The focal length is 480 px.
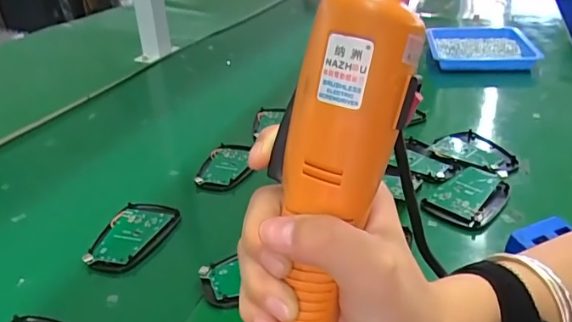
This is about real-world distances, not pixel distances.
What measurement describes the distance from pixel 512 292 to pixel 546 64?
717 mm

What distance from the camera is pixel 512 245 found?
14.74 inches

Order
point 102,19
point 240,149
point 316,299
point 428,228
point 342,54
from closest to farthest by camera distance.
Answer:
point 342,54 → point 316,299 → point 428,228 → point 240,149 → point 102,19

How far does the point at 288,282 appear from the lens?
19.3 cm

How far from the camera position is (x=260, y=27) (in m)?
1.223

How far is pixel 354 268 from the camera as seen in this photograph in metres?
0.173

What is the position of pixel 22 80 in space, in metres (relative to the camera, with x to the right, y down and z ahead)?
(-0.625, -0.191, 1.142)

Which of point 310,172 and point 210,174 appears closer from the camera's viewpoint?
point 310,172

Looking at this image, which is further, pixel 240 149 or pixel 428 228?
pixel 240 149

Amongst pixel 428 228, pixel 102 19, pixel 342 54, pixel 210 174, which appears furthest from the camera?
pixel 102 19

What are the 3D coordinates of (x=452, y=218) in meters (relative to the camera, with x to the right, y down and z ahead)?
(0.160, 0.055, 0.451)

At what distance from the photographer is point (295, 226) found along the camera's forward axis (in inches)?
6.99

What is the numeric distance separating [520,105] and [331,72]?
60.3 cm

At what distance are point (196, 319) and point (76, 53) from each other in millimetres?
975

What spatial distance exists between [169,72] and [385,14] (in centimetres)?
84.9

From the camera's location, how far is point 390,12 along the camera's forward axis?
0.161m

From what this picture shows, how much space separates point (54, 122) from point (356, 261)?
2.081ft

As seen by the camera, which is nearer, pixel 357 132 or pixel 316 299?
pixel 357 132

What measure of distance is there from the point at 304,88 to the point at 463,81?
70.1cm

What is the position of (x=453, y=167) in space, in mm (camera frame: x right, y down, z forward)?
(189, 8, 531)

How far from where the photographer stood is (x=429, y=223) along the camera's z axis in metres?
0.448

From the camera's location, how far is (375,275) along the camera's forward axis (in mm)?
174

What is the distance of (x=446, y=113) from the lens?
0.844 meters
